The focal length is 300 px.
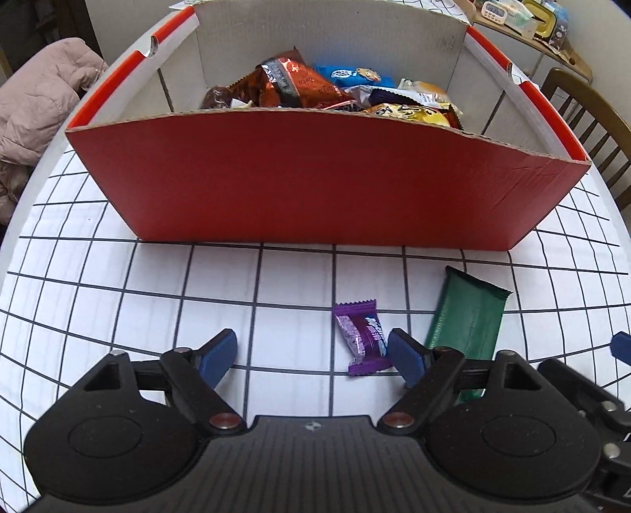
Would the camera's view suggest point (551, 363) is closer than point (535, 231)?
Yes

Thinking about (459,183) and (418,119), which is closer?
(459,183)

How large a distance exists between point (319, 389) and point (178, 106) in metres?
0.24

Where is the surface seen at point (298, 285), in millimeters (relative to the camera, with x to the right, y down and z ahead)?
(-8, 13, 180)

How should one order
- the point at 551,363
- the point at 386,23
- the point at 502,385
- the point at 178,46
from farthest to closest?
the point at 386,23 → the point at 178,46 → the point at 551,363 → the point at 502,385

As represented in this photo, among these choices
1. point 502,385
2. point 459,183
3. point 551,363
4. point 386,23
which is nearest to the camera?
point 502,385

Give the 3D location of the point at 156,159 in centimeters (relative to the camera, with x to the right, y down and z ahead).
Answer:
(-7.0, -4.6, 11.3)

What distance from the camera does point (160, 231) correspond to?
6.83 inches

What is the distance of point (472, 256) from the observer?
194 millimetres

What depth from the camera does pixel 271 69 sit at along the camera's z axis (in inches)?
7.68

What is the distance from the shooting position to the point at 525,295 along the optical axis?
0.18m

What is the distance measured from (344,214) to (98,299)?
17.5 centimetres

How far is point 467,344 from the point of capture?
15.4cm

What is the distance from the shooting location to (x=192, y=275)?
17.9 centimetres

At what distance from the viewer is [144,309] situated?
167mm

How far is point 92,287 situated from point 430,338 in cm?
22.9

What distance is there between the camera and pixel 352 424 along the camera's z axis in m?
0.06

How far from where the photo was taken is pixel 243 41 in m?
0.23

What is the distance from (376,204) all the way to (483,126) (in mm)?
163

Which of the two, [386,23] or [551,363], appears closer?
[551,363]

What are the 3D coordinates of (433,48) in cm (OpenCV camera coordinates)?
(12.4, -22.0, 22.6)

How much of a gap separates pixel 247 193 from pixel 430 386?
11.4 cm

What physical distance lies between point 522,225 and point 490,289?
48mm
